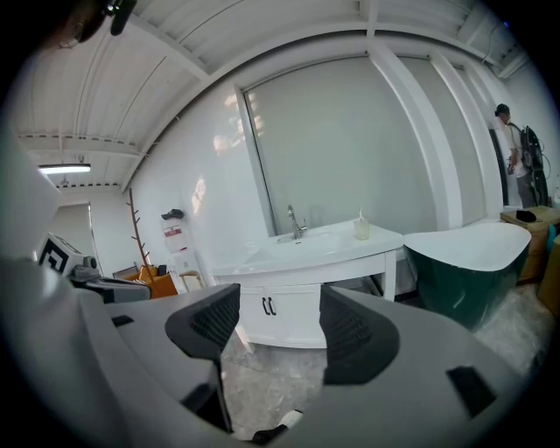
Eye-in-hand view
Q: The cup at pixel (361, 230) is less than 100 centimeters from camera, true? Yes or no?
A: yes
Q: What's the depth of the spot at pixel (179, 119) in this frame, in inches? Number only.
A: 54.2
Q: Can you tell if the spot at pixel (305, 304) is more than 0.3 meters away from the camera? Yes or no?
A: yes
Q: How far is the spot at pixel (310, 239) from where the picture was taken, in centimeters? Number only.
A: 90.4
